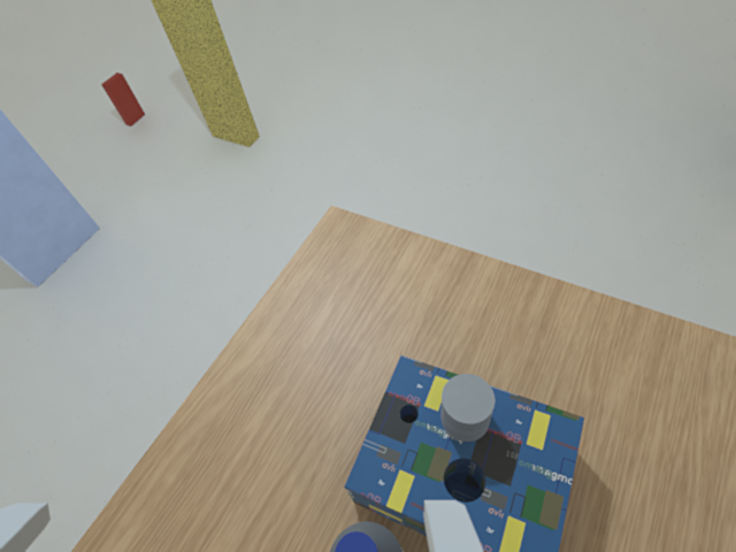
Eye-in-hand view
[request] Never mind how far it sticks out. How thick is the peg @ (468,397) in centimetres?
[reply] 4.9
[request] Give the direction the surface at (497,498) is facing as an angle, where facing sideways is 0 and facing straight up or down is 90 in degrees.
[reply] 90
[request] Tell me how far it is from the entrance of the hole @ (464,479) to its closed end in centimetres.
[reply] 5.7
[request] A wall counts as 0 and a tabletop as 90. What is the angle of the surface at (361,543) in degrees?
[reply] 90
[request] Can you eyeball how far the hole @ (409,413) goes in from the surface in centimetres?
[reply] 3.0
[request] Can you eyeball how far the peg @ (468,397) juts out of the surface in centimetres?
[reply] 5.4
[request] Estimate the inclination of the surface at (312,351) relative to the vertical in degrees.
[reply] 90
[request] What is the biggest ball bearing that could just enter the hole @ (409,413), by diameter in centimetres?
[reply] 2.0
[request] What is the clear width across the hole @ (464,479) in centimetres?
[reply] 4.0
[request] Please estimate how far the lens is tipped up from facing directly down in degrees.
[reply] 36
